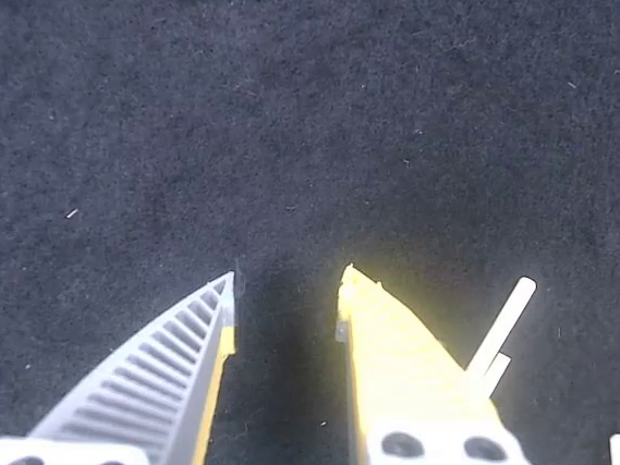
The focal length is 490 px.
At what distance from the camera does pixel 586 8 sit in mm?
165

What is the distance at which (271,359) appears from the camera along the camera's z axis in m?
0.149

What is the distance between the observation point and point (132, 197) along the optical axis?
0.441ft

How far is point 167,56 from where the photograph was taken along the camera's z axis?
0.132 metres

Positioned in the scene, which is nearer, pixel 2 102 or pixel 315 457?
pixel 2 102

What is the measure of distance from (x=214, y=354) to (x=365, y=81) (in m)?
0.091

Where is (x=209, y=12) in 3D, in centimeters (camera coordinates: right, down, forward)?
(-2.8, -6.1, 13.4)

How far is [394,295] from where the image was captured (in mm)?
158

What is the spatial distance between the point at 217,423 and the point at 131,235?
0.198 feet

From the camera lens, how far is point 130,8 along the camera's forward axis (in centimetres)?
12.9

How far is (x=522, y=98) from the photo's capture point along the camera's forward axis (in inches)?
6.39

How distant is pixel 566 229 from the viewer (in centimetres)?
17.1

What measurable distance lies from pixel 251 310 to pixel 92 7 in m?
0.093

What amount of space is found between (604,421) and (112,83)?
0.197 metres

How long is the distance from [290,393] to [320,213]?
0.181 feet

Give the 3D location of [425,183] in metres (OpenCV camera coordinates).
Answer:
(0.036, -0.015, 0.157)

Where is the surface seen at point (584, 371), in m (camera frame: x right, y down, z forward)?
(0.095, 0.048, 0.178)

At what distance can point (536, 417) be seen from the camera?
6.90 inches

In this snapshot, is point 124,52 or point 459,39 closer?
point 124,52

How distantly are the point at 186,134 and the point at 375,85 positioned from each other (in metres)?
0.058

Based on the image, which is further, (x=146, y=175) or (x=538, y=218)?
(x=538, y=218)
